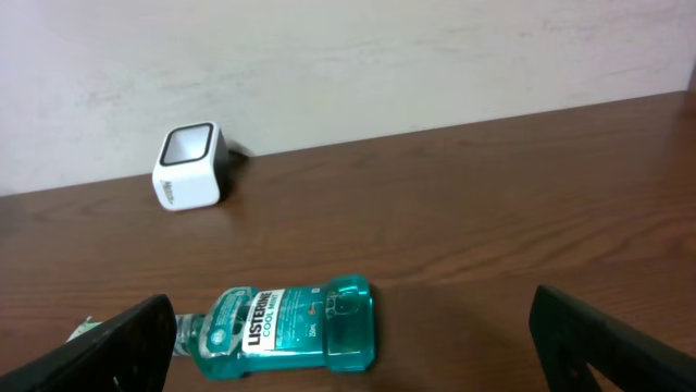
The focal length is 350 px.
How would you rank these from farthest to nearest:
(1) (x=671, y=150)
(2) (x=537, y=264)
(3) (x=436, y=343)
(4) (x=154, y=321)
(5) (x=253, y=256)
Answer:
(1) (x=671, y=150) > (5) (x=253, y=256) > (2) (x=537, y=264) > (3) (x=436, y=343) > (4) (x=154, y=321)

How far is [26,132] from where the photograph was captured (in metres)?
0.598

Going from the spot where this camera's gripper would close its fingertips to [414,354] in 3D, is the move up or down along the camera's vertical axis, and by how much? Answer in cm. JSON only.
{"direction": "down", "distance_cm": 8.3}

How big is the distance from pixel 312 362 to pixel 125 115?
1.767ft

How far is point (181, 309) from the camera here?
33.8cm

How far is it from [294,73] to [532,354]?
1.548 feet

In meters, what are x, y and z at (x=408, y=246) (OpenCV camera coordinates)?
(0.064, 0.053, 0.359)

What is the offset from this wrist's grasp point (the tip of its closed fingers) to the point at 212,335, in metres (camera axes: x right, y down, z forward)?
(-0.096, 0.068, 0.161)

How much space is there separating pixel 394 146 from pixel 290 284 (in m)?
0.302

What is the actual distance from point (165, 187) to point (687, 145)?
669 mm

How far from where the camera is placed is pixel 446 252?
1.128ft

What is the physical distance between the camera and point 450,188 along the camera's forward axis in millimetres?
436

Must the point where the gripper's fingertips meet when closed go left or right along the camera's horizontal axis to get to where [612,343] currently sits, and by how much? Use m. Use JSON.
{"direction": "right", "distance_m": 0.051}

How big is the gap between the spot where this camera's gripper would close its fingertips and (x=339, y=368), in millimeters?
170

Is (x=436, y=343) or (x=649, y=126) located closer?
(x=436, y=343)

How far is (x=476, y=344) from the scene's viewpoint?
0.257 m

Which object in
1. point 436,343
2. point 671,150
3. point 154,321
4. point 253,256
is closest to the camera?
point 154,321

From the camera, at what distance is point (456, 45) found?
0.520 m

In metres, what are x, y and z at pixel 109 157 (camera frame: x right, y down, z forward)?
(-0.418, -0.065, 0.621)

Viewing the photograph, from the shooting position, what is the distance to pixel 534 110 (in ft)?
1.877

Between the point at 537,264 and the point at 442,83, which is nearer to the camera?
the point at 537,264

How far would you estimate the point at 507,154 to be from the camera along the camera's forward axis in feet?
1.587

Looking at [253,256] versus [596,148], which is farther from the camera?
[596,148]

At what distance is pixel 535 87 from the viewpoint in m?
0.552

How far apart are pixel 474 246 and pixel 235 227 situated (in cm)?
28.3

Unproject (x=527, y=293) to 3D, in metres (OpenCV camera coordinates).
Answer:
(0.150, 0.081, 0.287)

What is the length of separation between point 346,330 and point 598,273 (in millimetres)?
218
